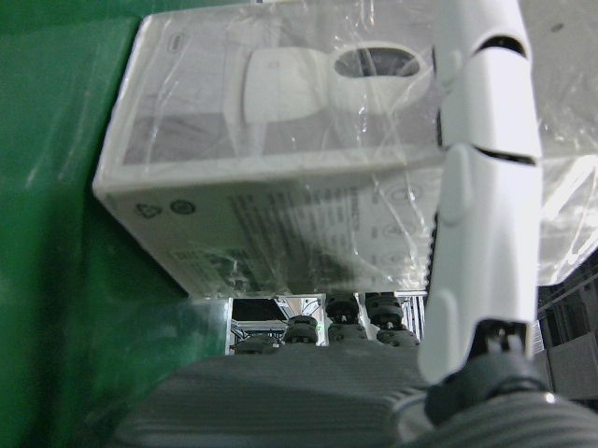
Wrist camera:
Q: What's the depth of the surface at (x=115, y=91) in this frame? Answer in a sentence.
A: The estimated depth of the surface at (x=115, y=91) from the camera is 12.7 cm.
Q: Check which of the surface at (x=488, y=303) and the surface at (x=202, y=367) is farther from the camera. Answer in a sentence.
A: Out of the surface at (x=488, y=303) and the surface at (x=202, y=367), the one further from the camera is the surface at (x=202, y=367).
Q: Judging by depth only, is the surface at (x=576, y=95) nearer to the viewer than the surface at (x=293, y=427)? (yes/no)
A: No.
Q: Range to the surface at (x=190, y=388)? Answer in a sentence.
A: Seen from the camera, the surface at (x=190, y=388) lies at a depth of 8.6 cm.
